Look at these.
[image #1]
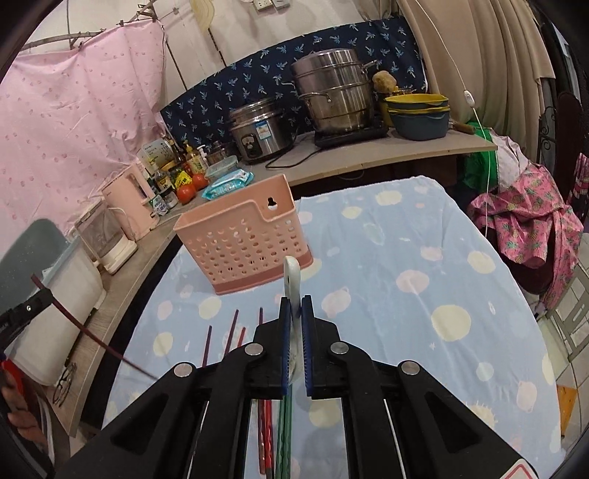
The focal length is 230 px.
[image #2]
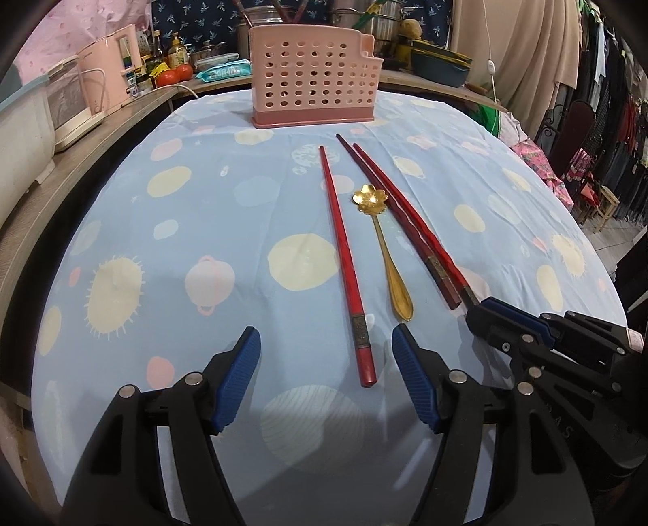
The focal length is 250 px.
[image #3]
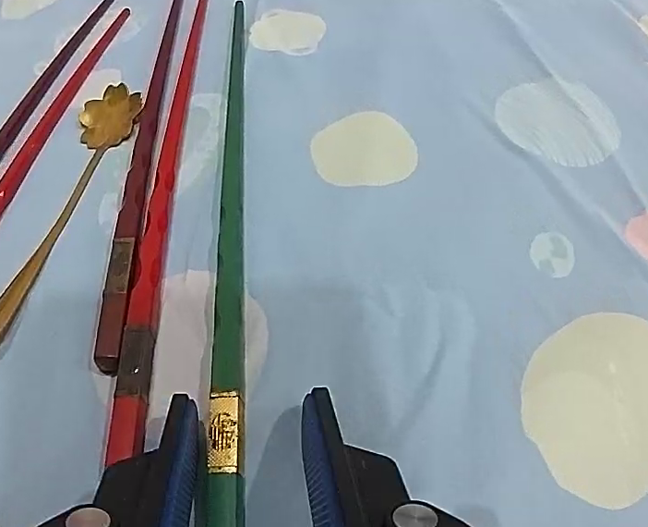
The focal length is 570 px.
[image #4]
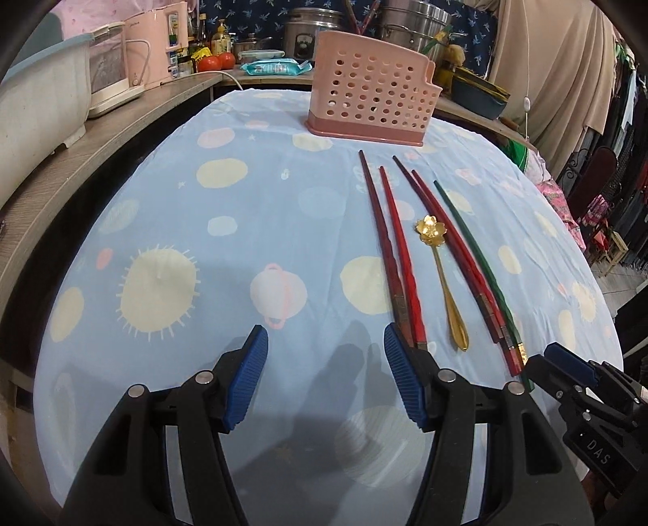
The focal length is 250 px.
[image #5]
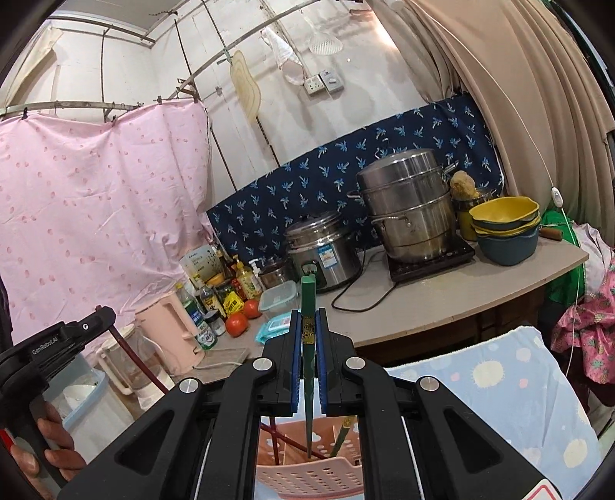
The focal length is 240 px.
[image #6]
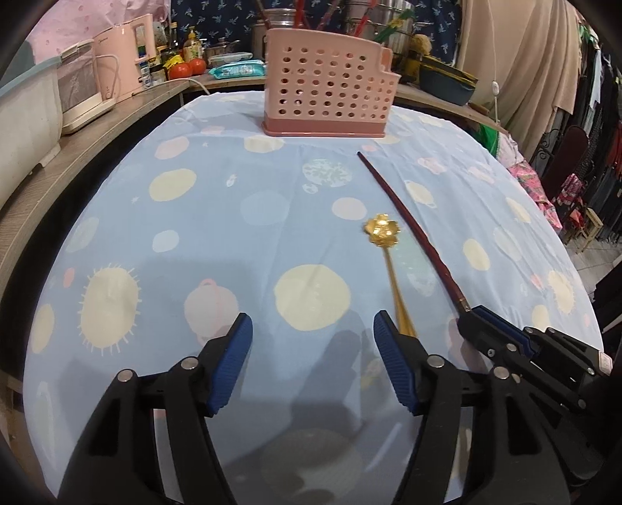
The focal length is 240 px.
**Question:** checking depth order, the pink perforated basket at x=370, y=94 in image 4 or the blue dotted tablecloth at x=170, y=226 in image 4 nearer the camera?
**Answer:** the blue dotted tablecloth

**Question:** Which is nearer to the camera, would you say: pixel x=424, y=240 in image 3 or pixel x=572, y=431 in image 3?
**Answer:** pixel x=572, y=431 in image 3

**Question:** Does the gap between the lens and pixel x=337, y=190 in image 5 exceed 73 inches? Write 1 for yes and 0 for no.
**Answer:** 0

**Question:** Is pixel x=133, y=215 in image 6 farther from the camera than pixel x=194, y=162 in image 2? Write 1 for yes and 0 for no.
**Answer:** 0

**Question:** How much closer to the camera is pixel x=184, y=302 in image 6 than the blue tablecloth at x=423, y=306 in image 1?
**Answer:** 4.6 inches

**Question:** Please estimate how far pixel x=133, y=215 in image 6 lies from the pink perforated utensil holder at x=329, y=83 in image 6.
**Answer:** approximately 10.5 inches

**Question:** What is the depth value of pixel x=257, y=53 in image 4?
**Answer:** approximately 22.4 inches

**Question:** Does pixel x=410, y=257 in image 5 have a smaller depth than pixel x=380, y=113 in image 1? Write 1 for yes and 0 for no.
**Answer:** 1

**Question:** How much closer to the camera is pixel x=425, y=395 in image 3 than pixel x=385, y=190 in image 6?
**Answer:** 3.9 inches

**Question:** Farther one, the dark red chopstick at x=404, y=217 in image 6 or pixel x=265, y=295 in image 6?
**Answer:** the dark red chopstick at x=404, y=217 in image 6

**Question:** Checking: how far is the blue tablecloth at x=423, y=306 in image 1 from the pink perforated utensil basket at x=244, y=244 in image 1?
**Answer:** approximately 10.4 inches

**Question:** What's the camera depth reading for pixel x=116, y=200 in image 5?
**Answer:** approximately 27.8 inches

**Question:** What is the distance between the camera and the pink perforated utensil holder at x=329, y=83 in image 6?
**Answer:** approximately 9.7 inches

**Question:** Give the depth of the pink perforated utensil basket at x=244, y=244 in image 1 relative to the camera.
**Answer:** approximately 13.2 inches

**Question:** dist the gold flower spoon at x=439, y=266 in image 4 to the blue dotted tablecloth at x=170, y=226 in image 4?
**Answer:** approximately 8.5 inches

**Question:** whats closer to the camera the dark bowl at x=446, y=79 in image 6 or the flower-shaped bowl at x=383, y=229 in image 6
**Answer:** the flower-shaped bowl

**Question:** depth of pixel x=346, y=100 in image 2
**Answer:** approximately 11.8 inches

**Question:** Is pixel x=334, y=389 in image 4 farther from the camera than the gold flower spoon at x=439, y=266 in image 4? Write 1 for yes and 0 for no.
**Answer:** 0

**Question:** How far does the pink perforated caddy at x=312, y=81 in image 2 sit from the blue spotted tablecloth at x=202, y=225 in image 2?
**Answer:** approximately 9.4 inches

